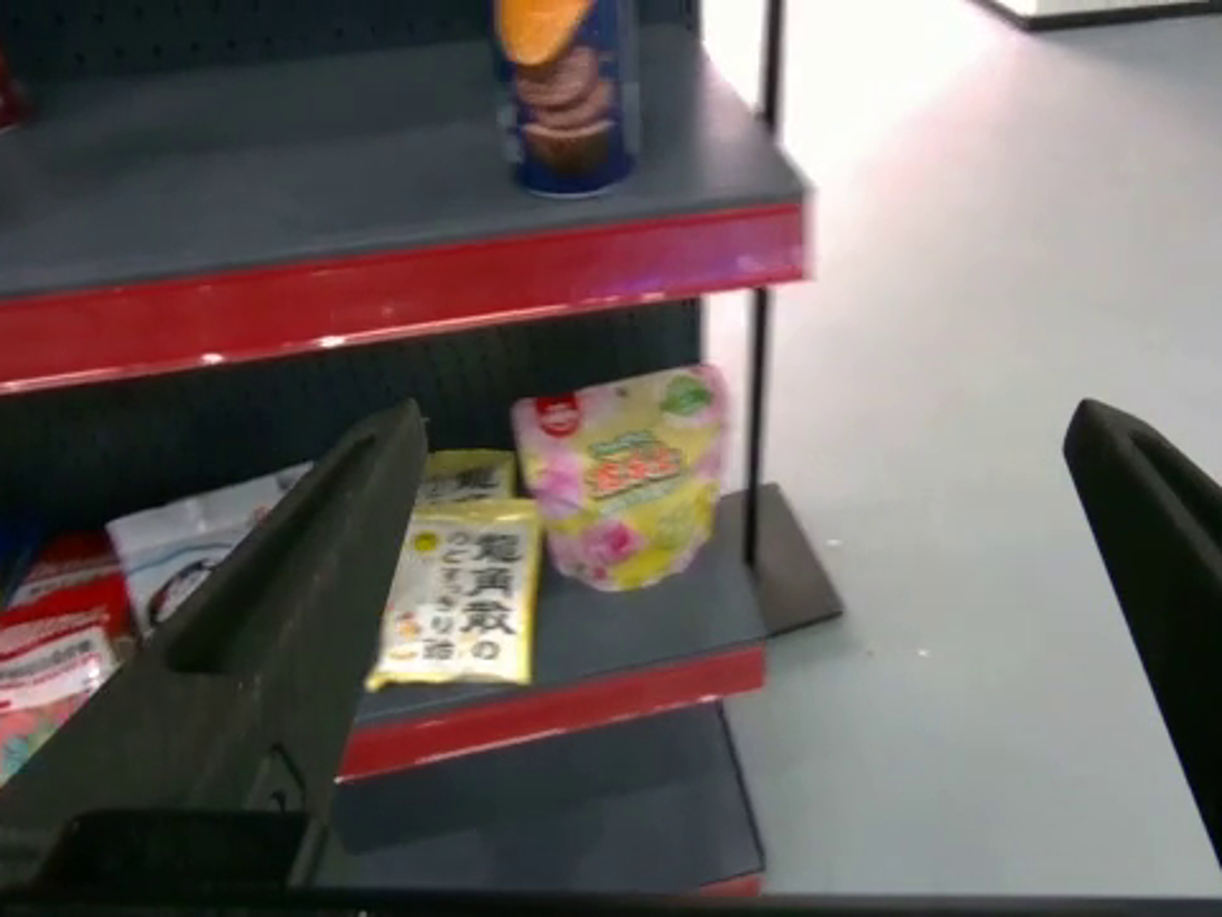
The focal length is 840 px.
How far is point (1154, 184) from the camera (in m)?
2.538
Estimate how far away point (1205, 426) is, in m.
1.842
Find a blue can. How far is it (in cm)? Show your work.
Pixel: (568, 110)
Opposite edges: (502, 98), (637, 98)
Size in the image = 637 - 502 = 135 px
Actual size ≈ 6.6 cm
Distance from the camera = focal length * actual size / size in the image = 840 * 6.6 / 135 = 41.1 cm
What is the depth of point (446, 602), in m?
0.745
